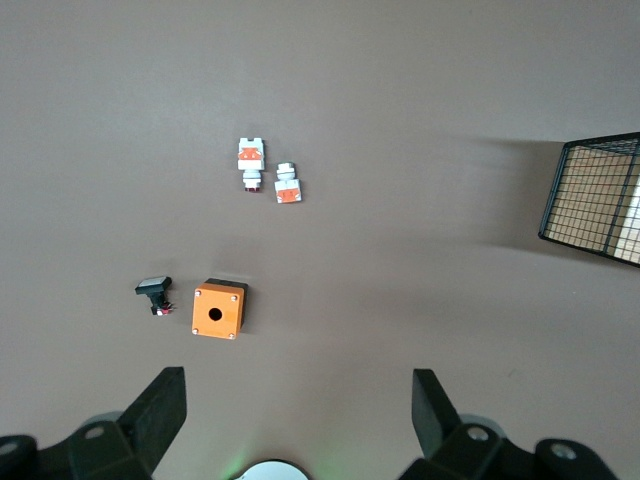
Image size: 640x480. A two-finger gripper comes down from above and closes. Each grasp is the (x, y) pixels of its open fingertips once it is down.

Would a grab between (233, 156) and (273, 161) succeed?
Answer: Yes

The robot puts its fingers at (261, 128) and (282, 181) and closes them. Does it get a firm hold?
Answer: No

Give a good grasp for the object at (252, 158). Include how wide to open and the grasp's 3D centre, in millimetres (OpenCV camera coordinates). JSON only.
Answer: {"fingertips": [[235, 165], [271, 165]], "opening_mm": 57, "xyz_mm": [-112, -127, 624]}

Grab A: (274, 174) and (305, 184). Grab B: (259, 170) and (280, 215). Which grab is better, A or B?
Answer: A

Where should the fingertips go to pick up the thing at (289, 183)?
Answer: [[270, 186], [304, 179]]

